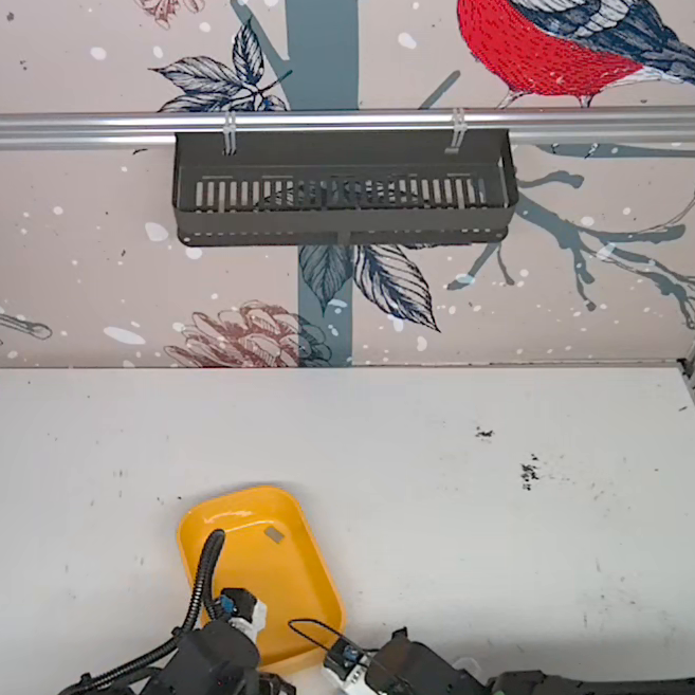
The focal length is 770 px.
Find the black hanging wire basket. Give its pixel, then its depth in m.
(341, 188), 1.058 m
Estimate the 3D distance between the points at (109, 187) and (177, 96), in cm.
15.9
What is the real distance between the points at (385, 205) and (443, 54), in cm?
21.3
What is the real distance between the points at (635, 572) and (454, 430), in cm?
31.9
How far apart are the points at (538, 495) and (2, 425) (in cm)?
80.8
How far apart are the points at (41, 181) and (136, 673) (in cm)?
69.1
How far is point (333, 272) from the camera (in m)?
1.154
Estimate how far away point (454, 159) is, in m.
0.946
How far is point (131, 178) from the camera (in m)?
1.020
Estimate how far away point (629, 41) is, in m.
0.893
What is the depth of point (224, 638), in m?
0.661
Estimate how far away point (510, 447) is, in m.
1.134
